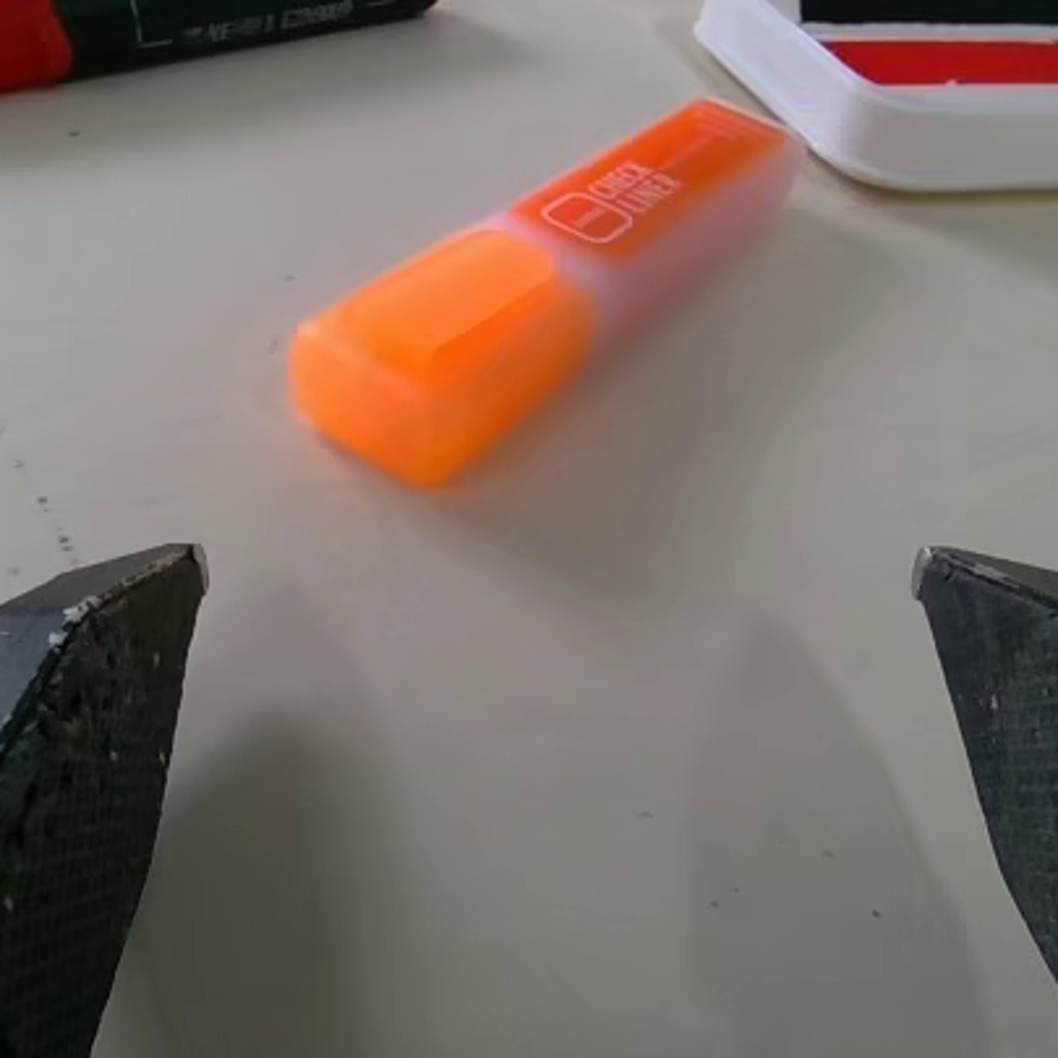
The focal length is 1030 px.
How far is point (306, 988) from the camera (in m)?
0.090
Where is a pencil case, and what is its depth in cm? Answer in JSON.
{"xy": [986, 121], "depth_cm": 19.0}
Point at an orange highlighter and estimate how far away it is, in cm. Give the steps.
Location: (531, 283)
Edges: (505, 212), (594, 360)
Apparent span = sqrt((594 - 505)^2 + (360 - 212)^2) = 173 px
Physical span: about 2.5 cm
Distance from the camera = focal length * physical span / apparent span = 1030 * 2.5 / 173 = 14.9 cm
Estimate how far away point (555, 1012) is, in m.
0.091
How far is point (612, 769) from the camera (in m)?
0.108
